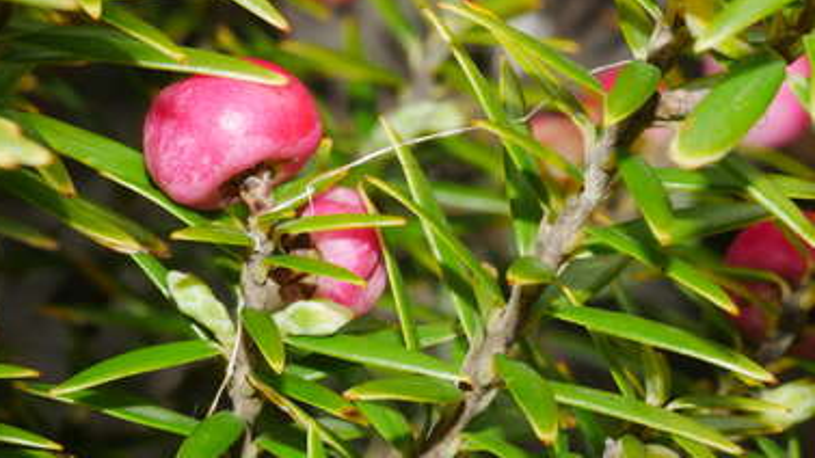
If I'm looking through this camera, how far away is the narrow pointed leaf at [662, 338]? 94 mm
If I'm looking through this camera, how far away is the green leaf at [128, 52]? 95 mm
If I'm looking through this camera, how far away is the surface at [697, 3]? 91 mm
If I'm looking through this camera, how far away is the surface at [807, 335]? 112 mm
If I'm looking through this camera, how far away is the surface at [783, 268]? 111 mm
